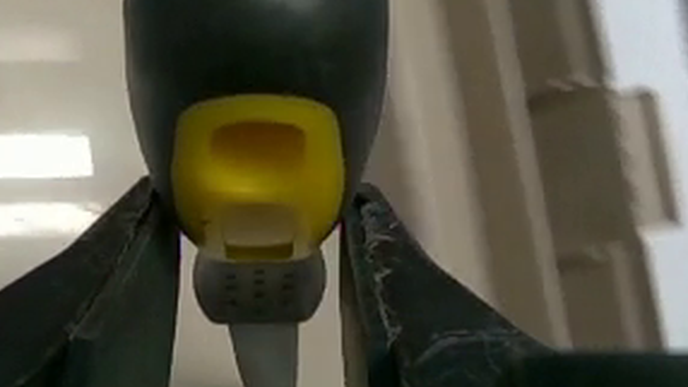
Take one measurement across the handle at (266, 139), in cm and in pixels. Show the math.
True span: about 3.0 cm
Opposite edges: (140, 139), (371, 139)
Apparent span = 371 - 140 = 231 px
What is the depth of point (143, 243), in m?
0.114
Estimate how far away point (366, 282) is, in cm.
10.1
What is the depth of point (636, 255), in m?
0.557
